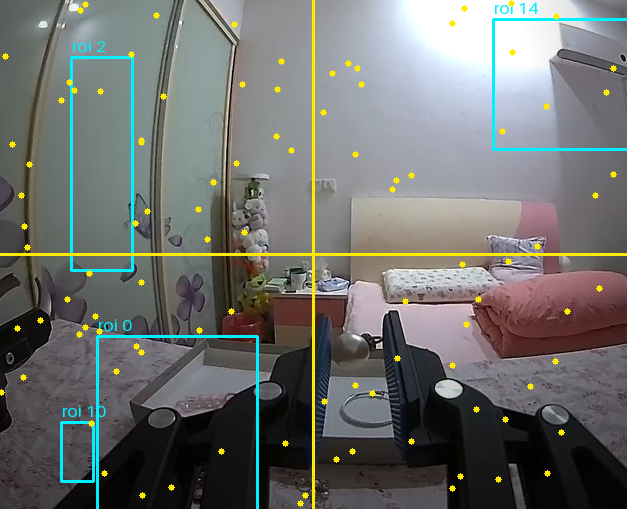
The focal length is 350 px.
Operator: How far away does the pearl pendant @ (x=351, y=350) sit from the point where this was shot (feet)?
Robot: About 0.4 ft
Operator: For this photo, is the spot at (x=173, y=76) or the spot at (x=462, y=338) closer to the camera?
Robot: The spot at (x=462, y=338)
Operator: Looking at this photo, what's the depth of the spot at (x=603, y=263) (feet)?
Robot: About 6.9 ft
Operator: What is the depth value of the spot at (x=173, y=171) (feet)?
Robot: About 5.8 ft
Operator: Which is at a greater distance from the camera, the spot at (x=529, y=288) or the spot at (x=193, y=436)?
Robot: The spot at (x=529, y=288)
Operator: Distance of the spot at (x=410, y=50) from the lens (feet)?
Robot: About 7.2 ft
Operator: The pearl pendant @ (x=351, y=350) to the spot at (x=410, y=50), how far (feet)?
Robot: About 8.7 ft
